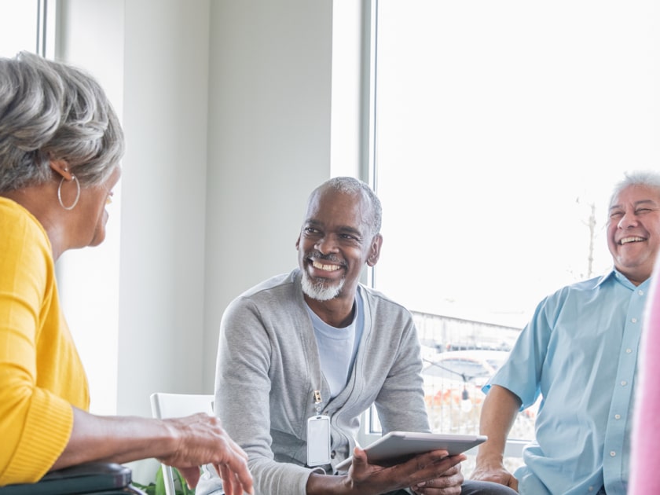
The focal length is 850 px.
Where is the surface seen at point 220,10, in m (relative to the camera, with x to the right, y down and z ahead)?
(-0.52, -1.12, 4.05)

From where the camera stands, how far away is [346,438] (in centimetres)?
247

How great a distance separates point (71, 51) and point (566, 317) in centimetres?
237

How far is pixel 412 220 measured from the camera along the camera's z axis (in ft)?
12.4

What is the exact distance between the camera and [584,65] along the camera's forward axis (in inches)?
134

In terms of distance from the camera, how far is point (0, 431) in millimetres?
1213

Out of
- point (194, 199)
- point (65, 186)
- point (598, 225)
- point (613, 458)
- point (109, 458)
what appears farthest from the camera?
point (194, 199)

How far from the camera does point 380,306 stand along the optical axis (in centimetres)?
271

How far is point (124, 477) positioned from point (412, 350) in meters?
1.48

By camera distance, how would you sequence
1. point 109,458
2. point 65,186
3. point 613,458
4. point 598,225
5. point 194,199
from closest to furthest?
1. point 109,458
2. point 65,186
3. point 613,458
4. point 598,225
5. point 194,199

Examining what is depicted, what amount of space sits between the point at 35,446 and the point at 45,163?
0.56m

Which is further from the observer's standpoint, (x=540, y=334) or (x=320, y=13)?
(x=320, y=13)

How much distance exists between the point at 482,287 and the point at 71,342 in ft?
7.56

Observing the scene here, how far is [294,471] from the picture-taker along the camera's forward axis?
86.4 inches

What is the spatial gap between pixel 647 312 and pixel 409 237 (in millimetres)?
2940

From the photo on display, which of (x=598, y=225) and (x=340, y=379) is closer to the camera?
(x=340, y=379)

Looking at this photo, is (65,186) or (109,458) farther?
(65,186)

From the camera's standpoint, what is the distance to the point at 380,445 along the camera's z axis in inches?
76.2

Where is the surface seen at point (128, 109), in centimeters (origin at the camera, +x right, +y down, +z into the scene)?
(-85, -58, 363)

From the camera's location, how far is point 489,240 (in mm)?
3583

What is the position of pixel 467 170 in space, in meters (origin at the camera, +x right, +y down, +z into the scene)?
(0.59, -0.33, 3.67)

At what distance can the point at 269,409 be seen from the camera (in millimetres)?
2423

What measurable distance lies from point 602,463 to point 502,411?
1.27 ft
